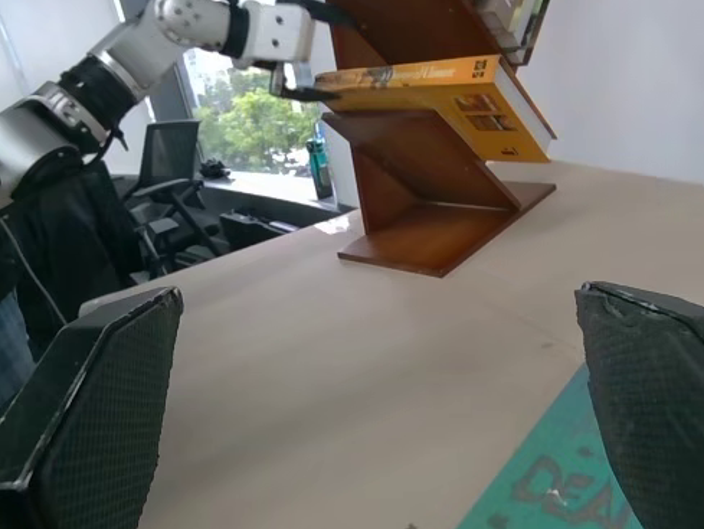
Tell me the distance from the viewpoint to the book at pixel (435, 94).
About 20.9 inches.

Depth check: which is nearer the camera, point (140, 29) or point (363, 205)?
Point (140, 29).

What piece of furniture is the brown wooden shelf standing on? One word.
Table

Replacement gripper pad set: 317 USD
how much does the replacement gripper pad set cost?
The replacement gripper pad set costs 317 USD.

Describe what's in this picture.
A wrist camera view looks between two dark gripper fingers over a pale table, where another robot arm reaches toward a book on a brown wooden shelf, with office chairs and a window behind.

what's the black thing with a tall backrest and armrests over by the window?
It's an office chair.

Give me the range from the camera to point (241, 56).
About 20.5 inches.

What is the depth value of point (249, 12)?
About 20.0 inches.

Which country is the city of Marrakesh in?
Morocco

